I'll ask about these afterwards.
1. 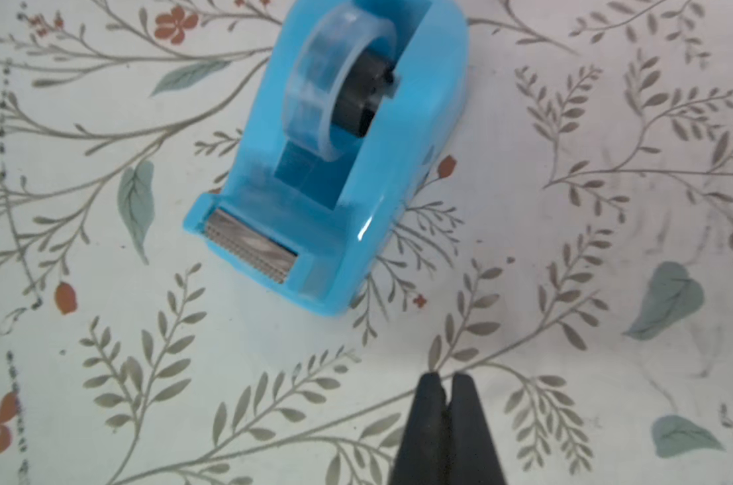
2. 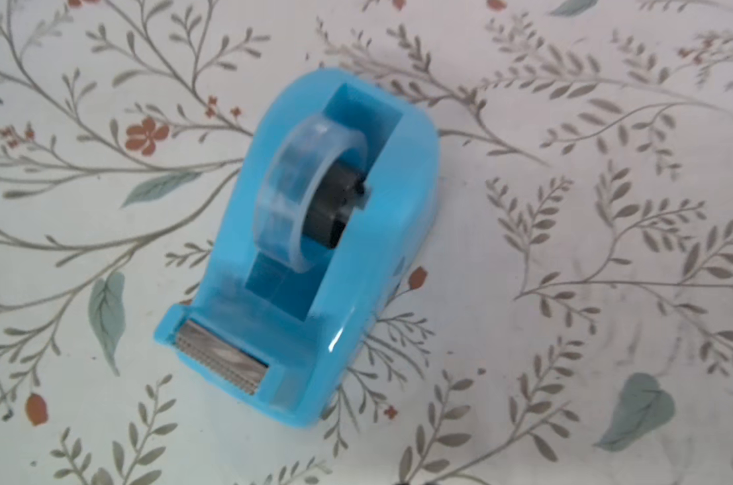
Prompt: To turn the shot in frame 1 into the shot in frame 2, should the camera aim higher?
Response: yes

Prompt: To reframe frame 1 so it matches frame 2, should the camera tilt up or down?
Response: up

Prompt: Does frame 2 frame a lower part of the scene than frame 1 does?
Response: no

